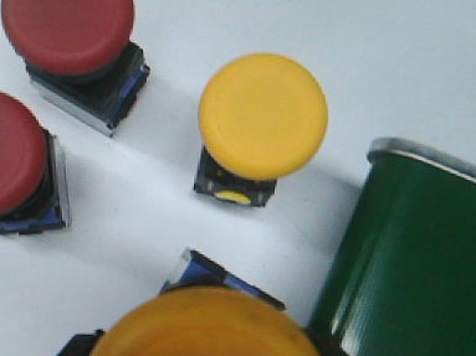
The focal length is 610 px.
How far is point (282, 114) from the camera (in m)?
0.18
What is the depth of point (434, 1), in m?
0.26
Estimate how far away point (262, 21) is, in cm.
25.8
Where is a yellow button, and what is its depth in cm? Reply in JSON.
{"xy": [262, 107], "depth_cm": 17.7}
